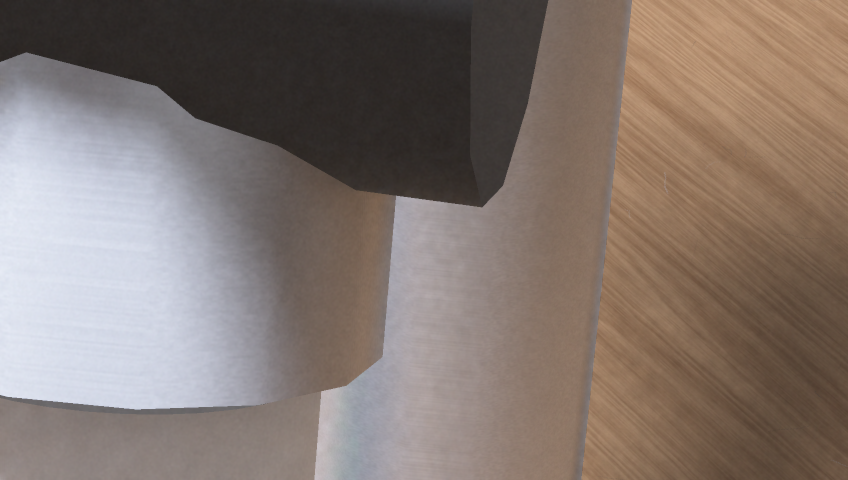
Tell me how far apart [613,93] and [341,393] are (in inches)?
3.82

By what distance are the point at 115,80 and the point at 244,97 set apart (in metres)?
0.015

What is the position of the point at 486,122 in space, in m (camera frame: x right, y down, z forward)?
(0.008, -0.014, 0.354)

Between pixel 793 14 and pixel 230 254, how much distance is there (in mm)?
991

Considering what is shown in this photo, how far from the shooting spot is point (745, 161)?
4.013 ft

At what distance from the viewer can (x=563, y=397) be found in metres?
0.701

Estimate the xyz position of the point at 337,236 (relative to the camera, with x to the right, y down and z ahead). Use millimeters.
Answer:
(-11, 0, 364)

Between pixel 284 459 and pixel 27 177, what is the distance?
0.054 metres

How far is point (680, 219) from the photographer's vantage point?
3.896ft

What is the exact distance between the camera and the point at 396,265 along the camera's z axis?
2.220 ft

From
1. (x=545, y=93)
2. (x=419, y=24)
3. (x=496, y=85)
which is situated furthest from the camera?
(x=545, y=93)

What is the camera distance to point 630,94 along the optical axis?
1.262m

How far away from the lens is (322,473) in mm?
713

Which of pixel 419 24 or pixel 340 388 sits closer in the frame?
pixel 419 24

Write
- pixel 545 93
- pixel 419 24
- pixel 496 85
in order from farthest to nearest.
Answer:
pixel 545 93
pixel 496 85
pixel 419 24

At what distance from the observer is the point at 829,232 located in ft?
3.883

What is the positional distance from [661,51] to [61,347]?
3.135 ft

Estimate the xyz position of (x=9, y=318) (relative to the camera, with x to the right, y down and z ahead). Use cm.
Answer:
(-5.0, 0.9, 35.2)

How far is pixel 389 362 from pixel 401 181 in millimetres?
331

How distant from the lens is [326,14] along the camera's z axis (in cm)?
33.0

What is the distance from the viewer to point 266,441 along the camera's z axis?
0.373 meters

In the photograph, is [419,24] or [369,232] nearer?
[419,24]

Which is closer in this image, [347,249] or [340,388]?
[347,249]
